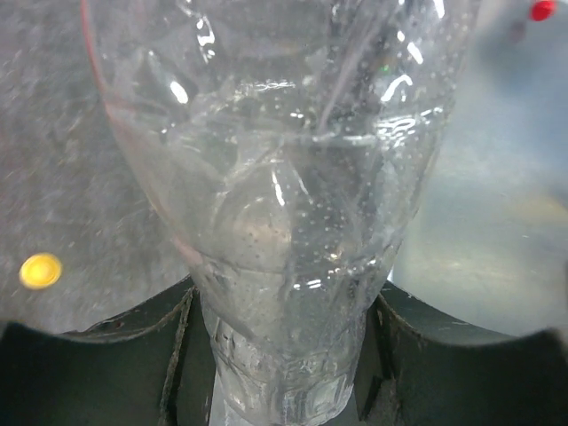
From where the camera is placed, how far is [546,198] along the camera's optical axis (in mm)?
509

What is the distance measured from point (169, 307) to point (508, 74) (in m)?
0.648

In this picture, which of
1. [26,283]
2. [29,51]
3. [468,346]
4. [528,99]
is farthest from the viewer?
[528,99]

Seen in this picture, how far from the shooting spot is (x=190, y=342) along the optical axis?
8.8cm

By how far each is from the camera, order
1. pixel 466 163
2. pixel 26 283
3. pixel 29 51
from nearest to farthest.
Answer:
pixel 26 283 < pixel 29 51 < pixel 466 163

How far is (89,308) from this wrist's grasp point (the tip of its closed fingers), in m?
0.273

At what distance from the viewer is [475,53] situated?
0.544m

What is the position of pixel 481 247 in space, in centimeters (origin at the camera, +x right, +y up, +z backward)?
(25.6, -4.4, -46.0)

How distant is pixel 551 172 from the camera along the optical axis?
1.720 feet

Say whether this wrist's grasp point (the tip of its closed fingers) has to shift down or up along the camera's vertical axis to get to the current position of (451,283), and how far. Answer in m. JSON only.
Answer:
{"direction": "down", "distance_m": 0.068}

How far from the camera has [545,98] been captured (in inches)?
22.01

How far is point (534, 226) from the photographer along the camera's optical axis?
19.36 inches

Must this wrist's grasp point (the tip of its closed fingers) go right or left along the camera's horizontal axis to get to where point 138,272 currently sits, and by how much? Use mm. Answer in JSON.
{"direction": "left", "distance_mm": 150}

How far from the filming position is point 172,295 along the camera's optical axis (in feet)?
0.316

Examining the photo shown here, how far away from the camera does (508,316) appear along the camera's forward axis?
1.466 feet

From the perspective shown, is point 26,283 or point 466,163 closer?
point 26,283

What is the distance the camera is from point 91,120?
0.372m

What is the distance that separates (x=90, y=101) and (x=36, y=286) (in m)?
0.199

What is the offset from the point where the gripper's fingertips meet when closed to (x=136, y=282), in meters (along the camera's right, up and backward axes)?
(-0.151, -0.049, -0.198)

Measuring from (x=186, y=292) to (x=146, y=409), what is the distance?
3.5 cm

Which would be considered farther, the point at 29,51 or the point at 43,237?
the point at 29,51

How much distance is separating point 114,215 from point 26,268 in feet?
0.291

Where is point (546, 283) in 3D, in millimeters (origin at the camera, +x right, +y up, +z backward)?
(354, -96, -475)

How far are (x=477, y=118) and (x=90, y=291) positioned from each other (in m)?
0.548

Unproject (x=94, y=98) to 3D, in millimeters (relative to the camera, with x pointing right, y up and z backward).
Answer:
(-214, 128, -379)

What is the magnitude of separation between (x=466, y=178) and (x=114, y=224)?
44.7 cm

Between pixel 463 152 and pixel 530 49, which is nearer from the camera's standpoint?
pixel 463 152
